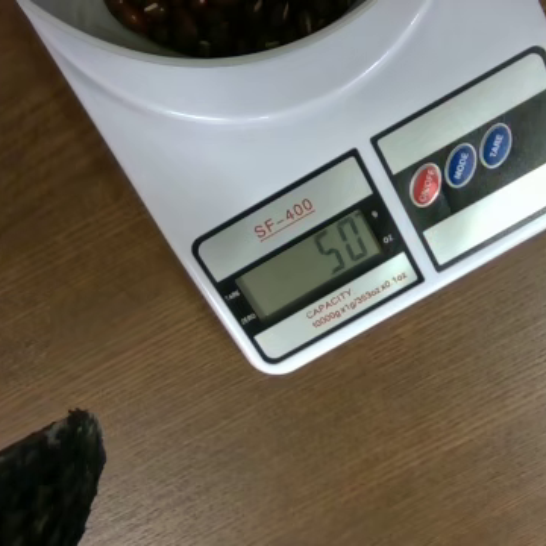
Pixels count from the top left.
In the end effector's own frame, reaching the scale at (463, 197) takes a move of 4.5 cm right, 1.8 cm up and 10.4 cm forward.
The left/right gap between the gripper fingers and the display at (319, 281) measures 0.8 cm left.
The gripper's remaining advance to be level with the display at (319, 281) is 9.2 cm.
